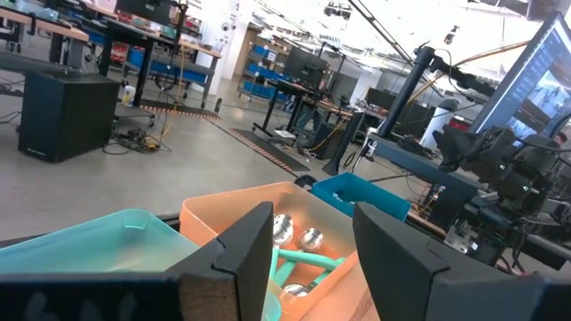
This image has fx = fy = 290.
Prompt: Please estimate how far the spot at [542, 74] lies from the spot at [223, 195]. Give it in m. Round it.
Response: approx. 1.06 m

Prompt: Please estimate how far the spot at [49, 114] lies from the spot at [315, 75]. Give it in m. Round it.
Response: approx. 3.70 m

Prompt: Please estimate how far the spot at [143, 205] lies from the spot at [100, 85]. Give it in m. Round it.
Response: approx. 0.99 m

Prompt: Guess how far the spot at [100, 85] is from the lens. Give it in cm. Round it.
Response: approx. 215 cm

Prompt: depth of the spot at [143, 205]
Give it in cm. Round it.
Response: approx. 197 cm

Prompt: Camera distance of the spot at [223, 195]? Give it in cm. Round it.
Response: approx. 41 cm

